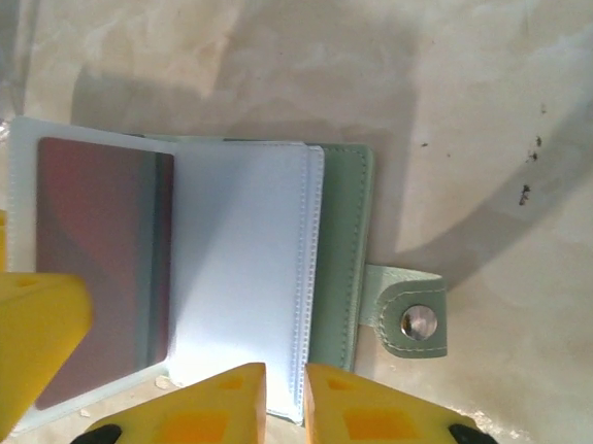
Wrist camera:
Give me the depth of the snap strap at x=413, y=323.
Answer: The snap strap at x=413, y=323 has a depth from the camera of 104 mm.
Find the depth of the teal cover at x=346, y=246.
Answer: In this image, the depth of the teal cover at x=346, y=246 is roughly 138 mm.
what is distance of pixel x=291, y=417 to the camera
Answer: From the lens, pixel x=291, y=417 is about 143 mm away.
